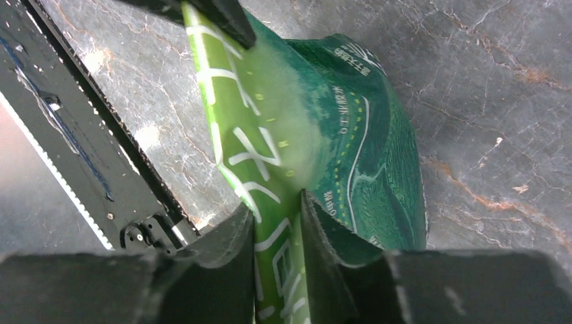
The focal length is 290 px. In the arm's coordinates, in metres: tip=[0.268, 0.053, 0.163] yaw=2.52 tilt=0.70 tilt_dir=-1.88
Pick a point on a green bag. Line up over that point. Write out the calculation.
Green bag: at (312, 131)
Going straight down, the gripper lands at: (320, 147)
Offset right in the image ≈ 0.017 m, after correcting for the viewing angle (in raw pixels, the point is left of the landing spot)
Offset up in the image ≈ 0.034 m
Image right, in the arm's axes = (cos(yaw), sin(yaw)) = (cos(2.52), sin(2.52)) = (-0.813, 0.582)
Image up, in the arm's axes = (-sin(yaw), cos(yaw)) = (-0.582, -0.813)
Move = offset right × image right + offset up × image up = 0.017 × (-0.813, 0.582) + 0.034 × (-0.582, -0.813) = (-0.034, -0.018) m
Goal = tip + move = (0.268, 0.053) + (-0.034, -0.018) = (0.234, 0.035) m
Length of the move = √((-0.034)² + (-0.018)²) = 0.038 m
Already lined up (within 0.02 m)? 0.038 ≥ 0.02, so no
